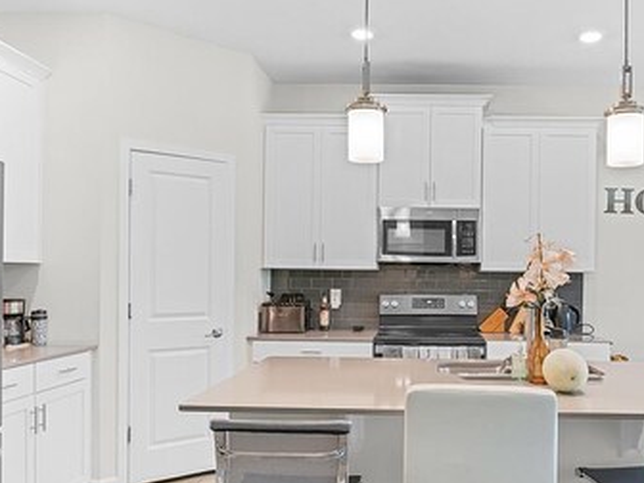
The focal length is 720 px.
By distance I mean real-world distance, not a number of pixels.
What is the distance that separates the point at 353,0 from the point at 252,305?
7.26 ft

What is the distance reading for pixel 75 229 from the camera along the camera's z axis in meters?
4.41

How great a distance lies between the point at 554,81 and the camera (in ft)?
17.3

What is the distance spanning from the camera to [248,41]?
4.75 meters

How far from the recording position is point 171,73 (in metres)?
4.66

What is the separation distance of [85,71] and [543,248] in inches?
120

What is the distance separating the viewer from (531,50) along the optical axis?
4.62 meters

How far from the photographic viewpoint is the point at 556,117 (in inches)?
201

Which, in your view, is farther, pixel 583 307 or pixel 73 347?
pixel 583 307

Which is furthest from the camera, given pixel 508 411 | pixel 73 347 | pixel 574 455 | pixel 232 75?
pixel 232 75

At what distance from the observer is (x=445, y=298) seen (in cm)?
533

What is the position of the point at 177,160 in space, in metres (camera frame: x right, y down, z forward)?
(-0.88, -0.50, 4.67)

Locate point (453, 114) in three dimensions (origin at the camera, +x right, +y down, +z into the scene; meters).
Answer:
(0.94, -0.91, 5.10)

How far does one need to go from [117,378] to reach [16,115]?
155 centimetres

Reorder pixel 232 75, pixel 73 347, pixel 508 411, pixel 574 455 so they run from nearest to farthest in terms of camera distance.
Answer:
1. pixel 508 411
2. pixel 574 455
3. pixel 73 347
4. pixel 232 75

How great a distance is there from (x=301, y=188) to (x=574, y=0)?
90.1 inches

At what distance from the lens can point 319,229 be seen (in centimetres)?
521

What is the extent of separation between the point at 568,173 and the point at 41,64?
345cm

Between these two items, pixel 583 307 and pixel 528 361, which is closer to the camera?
pixel 528 361

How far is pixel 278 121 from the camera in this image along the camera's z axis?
17.3 feet

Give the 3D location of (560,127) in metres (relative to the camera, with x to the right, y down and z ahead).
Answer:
(1.73, -0.83, 5.08)

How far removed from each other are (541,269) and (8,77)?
3.05 m

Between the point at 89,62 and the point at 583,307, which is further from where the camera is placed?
the point at 583,307
